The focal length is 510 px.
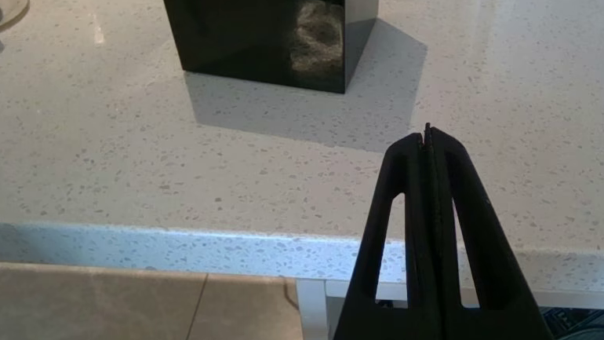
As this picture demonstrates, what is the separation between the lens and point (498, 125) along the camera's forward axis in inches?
13.35

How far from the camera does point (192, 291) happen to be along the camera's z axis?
124.4cm

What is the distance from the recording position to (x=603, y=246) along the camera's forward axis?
0.264 m

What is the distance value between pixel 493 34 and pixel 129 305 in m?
1.072

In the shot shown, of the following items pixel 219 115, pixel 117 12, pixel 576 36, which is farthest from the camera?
pixel 117 12

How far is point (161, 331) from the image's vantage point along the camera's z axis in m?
1.184

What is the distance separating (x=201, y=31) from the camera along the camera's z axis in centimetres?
37.4

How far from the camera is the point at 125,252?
0.311 meters

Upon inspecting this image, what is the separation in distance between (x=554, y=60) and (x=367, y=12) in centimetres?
16.1

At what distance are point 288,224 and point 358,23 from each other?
168 millimetres

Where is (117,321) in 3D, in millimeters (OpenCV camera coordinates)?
(-405, 339, 1215)

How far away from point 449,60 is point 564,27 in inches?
5.08

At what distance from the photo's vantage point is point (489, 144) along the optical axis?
0.326 m

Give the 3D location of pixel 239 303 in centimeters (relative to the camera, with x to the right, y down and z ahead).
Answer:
(-13.7, 30.7, 120.9)

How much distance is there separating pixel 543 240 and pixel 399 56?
7.88 inches

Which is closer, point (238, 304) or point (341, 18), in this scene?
point (341, 18)

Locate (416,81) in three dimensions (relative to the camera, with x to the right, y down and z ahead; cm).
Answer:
(8.9, -6.8, 38.1)

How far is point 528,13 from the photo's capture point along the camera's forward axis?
1.486 ft

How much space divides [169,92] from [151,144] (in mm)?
58

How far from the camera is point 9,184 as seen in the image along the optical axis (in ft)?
1.086

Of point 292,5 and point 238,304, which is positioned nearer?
point 292,5

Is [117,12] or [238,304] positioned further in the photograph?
[238,304]

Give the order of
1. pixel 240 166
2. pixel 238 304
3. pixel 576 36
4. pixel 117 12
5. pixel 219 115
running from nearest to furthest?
pixel 240 166, pixel 219 115, pixel 576 36, pixel 117 12, pixel 238 304
